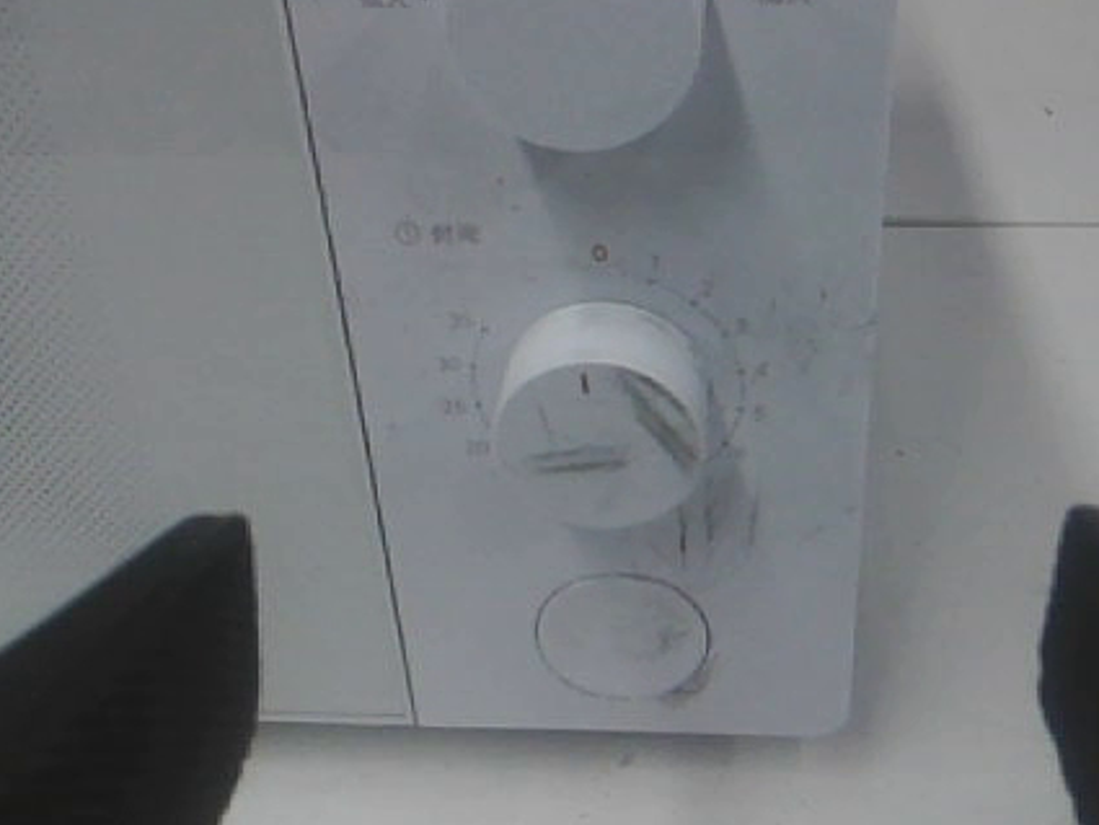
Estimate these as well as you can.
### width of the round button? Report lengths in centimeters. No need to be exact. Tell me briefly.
Looks like 3 centimeters.

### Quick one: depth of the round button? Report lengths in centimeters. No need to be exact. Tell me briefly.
Close to 26 centimeters.

